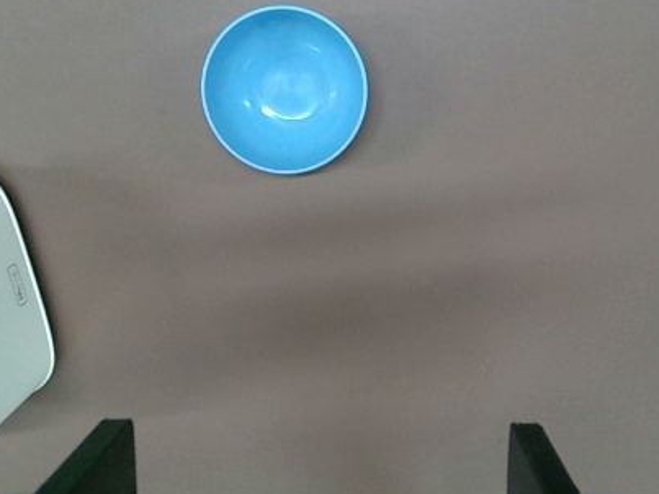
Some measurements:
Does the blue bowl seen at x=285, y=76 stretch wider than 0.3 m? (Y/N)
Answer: N
